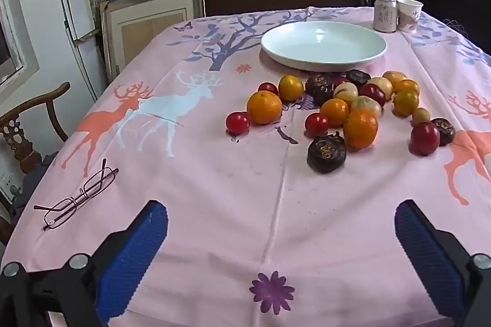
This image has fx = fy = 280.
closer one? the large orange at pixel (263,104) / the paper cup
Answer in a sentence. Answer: The large orange is closer.
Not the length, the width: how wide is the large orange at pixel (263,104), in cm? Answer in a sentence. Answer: It's about 4.7cm across.
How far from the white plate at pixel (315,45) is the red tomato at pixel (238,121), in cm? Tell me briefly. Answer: About 30.9cm.
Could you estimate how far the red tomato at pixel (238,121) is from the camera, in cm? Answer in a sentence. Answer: It's roughly 35.3cm from the lens.
